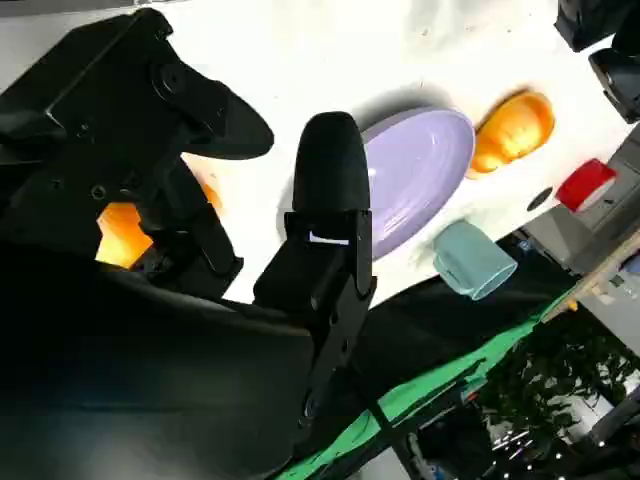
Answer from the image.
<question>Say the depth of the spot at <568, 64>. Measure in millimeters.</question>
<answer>Close to 402 mm.</answer>
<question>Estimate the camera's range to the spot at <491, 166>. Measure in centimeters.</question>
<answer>That's 40.4 cm.</answer>
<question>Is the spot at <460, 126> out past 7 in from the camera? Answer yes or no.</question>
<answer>Yes</answer>
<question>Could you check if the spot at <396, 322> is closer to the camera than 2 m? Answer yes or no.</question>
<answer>Yes</answer>
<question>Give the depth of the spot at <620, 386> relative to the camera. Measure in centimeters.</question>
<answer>Around 384.9 cm.</answer>
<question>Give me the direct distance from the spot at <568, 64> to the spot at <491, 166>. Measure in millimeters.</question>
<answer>The distance is about 133 mm.</answer>
